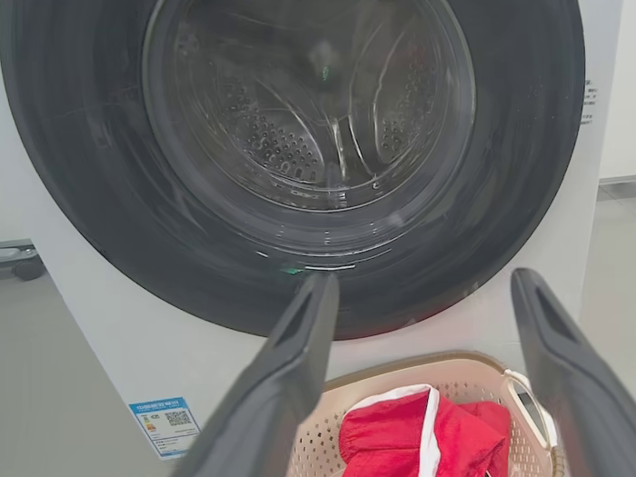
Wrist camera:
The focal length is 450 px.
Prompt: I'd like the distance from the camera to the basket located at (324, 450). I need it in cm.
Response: 48.2 centimeters.

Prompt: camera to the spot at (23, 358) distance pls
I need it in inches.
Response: 32.1 inches.

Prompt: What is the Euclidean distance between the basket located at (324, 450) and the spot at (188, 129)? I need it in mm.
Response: 340 millimeters.

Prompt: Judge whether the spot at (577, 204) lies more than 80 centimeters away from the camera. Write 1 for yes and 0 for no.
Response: 0

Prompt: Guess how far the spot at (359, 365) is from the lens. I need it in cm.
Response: 51.7 centimeters.

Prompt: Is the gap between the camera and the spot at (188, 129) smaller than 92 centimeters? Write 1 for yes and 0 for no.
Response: 1

